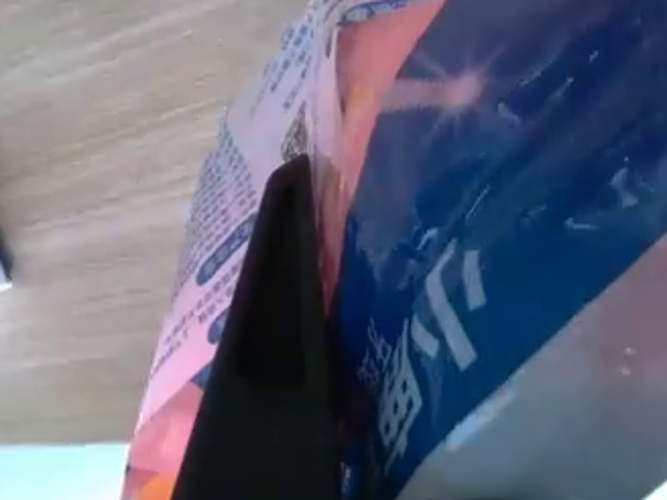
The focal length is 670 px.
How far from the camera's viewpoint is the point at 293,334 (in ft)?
0.281

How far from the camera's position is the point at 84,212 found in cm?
32.1

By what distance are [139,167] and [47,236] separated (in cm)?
7.7

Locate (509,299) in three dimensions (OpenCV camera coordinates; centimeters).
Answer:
(1.6, 0.4, 6.2)

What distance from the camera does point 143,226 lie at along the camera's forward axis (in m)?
0.310

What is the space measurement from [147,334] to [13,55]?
15.1cm

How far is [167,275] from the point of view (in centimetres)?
31.4

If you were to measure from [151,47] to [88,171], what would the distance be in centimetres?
7.3

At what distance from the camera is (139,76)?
0.282 meters

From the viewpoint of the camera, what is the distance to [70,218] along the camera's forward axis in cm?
32.6

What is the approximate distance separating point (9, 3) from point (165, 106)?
0.096 metres

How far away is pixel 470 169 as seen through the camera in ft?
0.230

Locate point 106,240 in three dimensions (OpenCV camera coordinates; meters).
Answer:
(-0.112, -0.005, 0.322)

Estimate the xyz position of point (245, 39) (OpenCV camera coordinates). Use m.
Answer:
(-0.035, -0.084, 0.259)

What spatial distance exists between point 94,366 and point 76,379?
1.8 centimetres

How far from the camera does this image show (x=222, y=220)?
0.465ft

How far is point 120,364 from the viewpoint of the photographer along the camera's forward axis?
0.347 m
